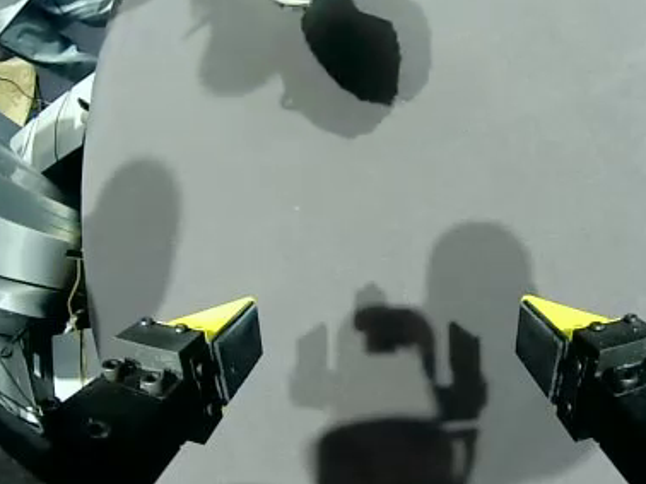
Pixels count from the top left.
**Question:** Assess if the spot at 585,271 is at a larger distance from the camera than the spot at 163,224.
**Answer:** No

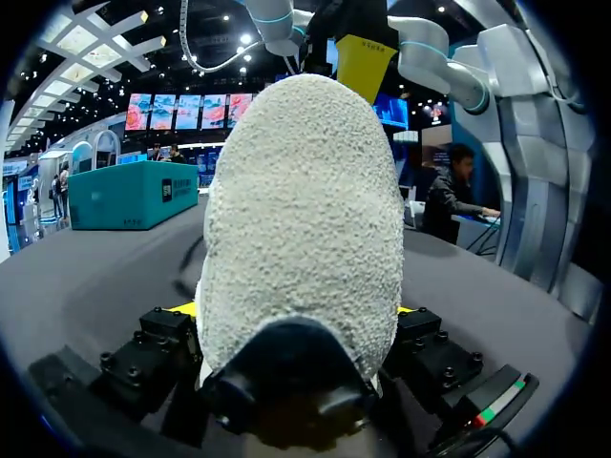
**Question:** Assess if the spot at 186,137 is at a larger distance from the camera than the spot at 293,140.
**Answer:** Yes

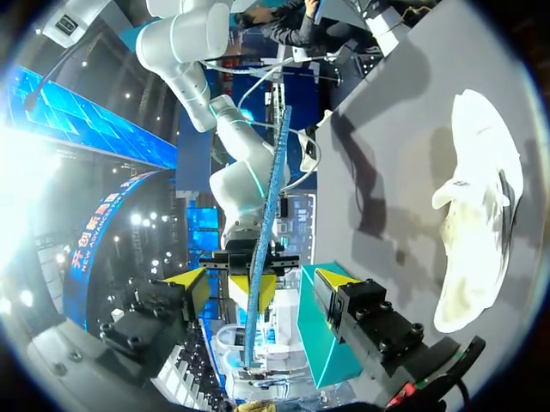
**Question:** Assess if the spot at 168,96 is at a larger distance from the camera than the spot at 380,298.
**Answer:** Yes

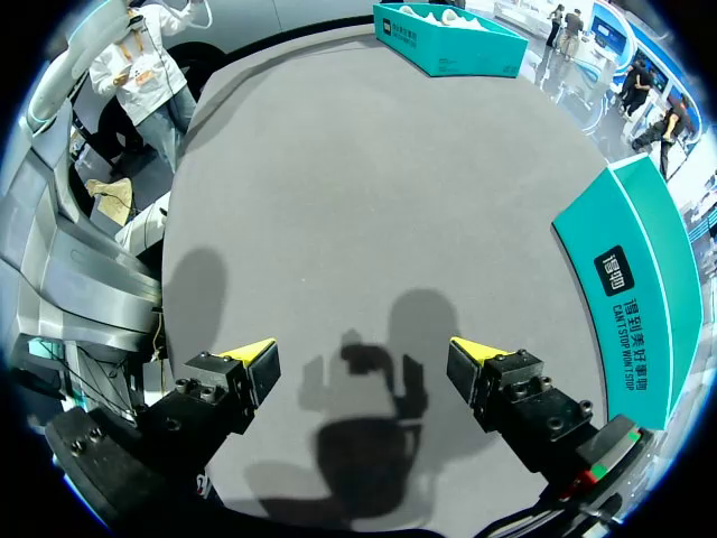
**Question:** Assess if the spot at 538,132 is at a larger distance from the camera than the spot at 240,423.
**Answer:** Yes

